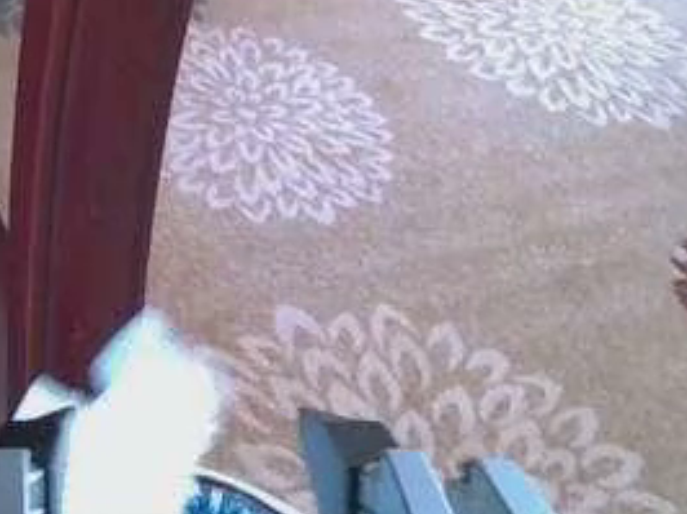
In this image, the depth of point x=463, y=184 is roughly 111.8 cm.
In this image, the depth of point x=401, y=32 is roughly 131.1 cm.
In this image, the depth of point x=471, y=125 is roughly 120.5 cm.
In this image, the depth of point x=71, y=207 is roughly 46.6 cm.
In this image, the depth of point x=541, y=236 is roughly 109.6 cm.
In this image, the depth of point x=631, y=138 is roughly 129.5 cm.
